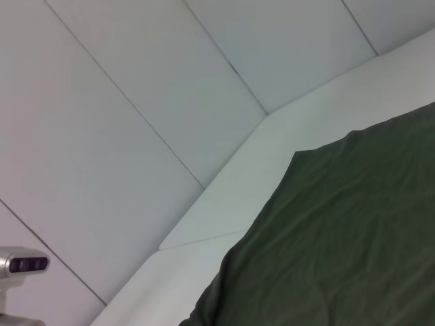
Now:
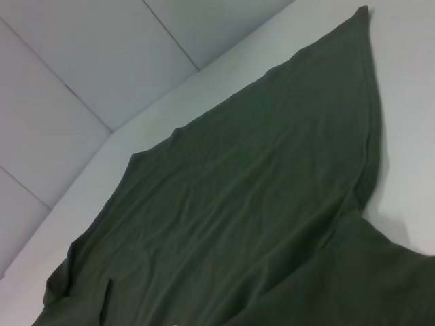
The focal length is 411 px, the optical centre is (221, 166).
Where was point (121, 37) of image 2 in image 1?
[294, 16]
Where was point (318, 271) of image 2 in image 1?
out of view
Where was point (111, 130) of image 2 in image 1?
[267, 112]
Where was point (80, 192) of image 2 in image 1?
[234, 177]
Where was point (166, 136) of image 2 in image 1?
[338, 137]
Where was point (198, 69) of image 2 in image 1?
[377, 54]
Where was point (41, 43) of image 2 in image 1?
[212, 20]
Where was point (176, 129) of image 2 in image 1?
[351, 131]
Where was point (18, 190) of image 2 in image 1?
[178, 167]
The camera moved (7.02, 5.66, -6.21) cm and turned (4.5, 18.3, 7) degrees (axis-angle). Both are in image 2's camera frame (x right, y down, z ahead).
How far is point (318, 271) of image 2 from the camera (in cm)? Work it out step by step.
In image 1: out of view, so can't triangulate
Depth ≈ 27.1 cm
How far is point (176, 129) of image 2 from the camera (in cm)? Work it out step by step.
In image 1: (351, 131)
Lens distortion: small
Corrected for the turn = (351, 131) rotated by (-4.5, -18.3, -7) degrees = (213, 157)
Parallax in x = 213 - 176 = 37 px
Pixels from centre = 213 - 221 = -8 px
Depth = (focal length × move right - pixels from centre × move ahead) / parallax = (411 × 7.02 - (-8) × (-6.21)) / 37 = (2885.22 - 49.68) / 37 = 2835.54 / 37 = 76.6 cm
